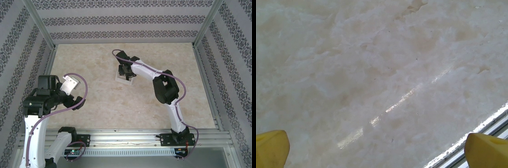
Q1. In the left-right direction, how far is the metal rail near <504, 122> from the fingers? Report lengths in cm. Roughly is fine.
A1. right by 24 centimeters

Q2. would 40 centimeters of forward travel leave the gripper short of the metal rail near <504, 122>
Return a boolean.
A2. false

